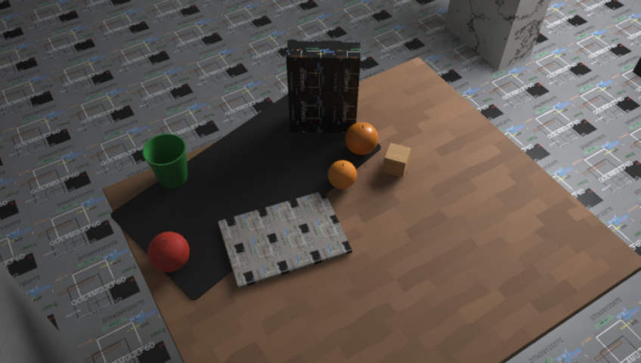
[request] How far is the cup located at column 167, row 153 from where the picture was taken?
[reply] 1.22m.
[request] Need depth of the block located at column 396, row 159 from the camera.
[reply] 1.20m.
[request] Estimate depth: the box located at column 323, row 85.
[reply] 1.20m.
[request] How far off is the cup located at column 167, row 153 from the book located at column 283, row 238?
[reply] 0.32m.
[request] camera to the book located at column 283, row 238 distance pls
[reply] 1.12m.
